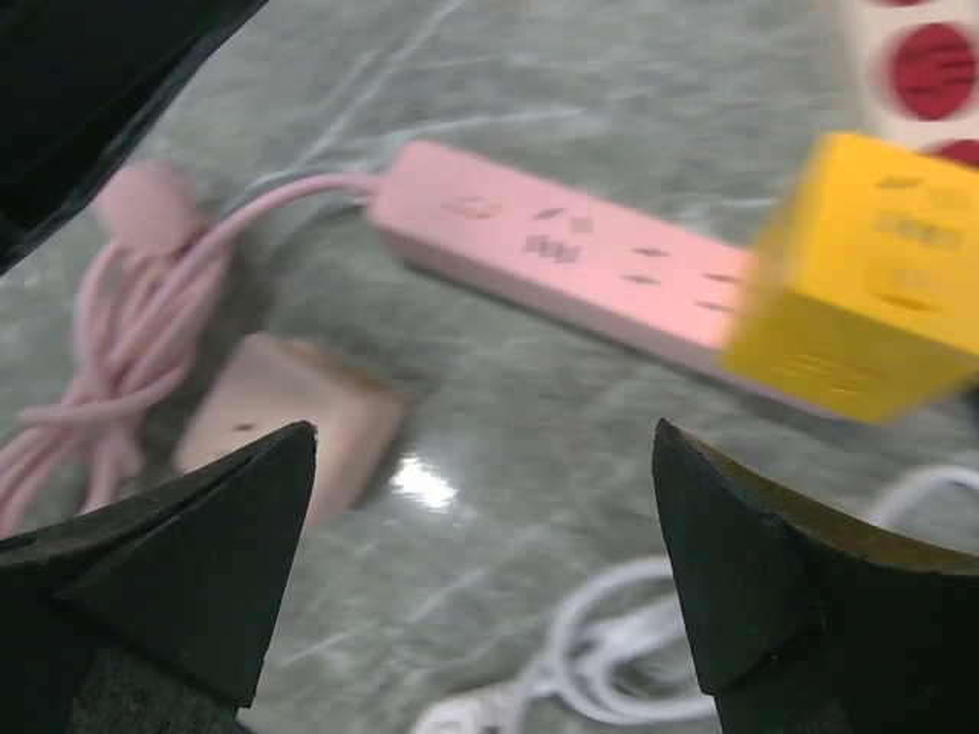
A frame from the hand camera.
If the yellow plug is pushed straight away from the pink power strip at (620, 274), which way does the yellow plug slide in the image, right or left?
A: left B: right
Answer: B
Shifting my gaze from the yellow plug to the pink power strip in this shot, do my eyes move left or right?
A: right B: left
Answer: B
